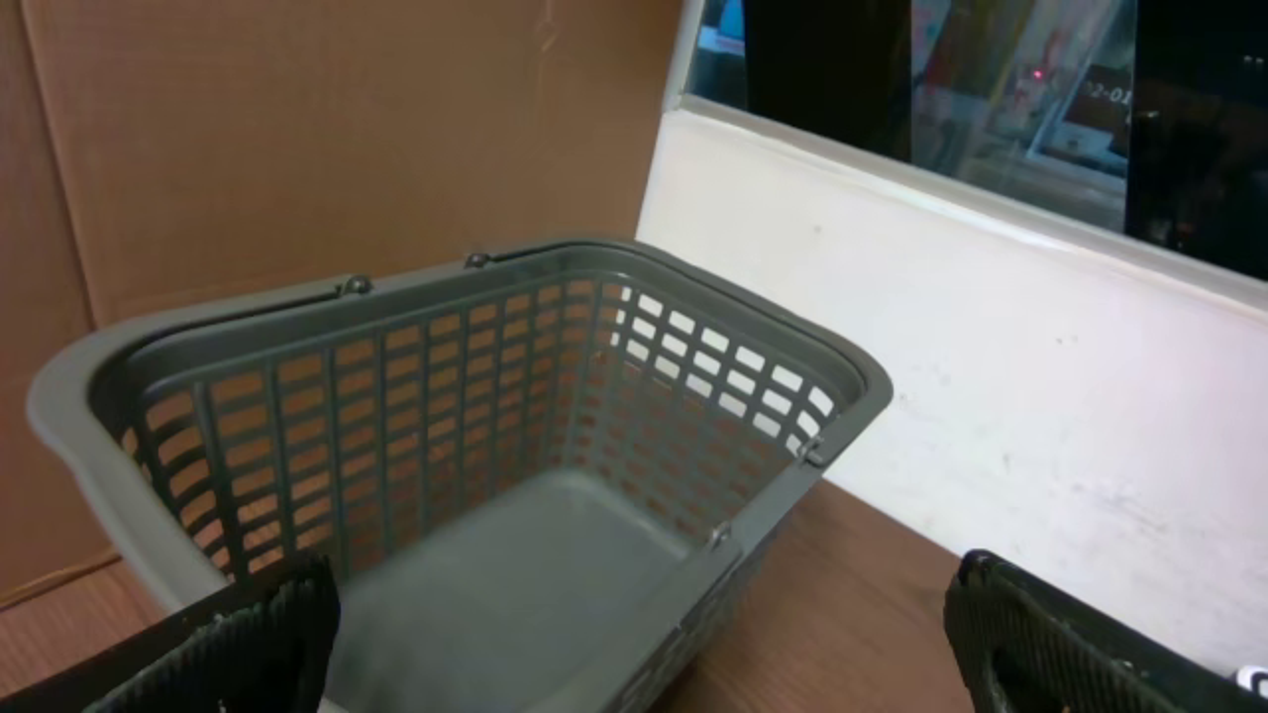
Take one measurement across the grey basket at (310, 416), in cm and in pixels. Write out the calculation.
Real size: about 32.6 cm
Opposite edges: (76, 476), (819, 476)
Apparent size = 819 - 76 = 743 px
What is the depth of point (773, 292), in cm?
79.2
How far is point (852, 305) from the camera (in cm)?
73.7
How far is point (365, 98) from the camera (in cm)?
50.0
